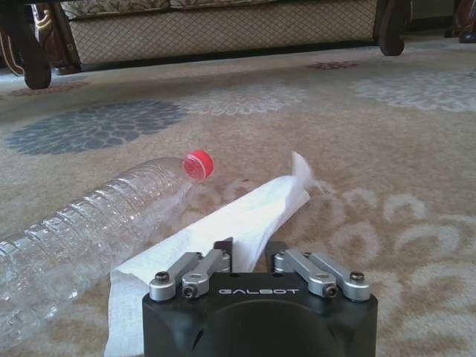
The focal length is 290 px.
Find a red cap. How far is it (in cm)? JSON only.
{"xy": [197, 163], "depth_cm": 30.9}
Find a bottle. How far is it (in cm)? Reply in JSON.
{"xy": [52, 262], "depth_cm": 19.5}
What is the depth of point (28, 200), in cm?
35.4
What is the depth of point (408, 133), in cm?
44.8
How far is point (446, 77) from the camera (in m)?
0.78
